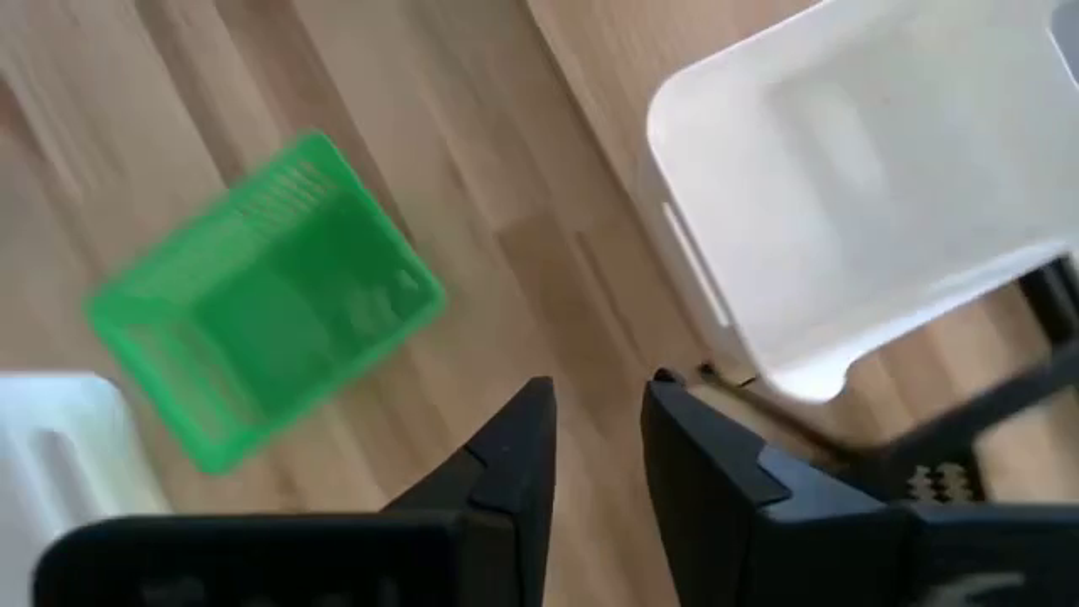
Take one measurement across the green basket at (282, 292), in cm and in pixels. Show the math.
Real size ≈ 15.2 cm
Opposite edges: (149, 393), (384, 215)
Size in pixels = √((384 - 149)² + (393 - 215)²) = 295 px
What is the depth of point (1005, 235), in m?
0.270
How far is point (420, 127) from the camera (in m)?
0.335
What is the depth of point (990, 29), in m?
0.257
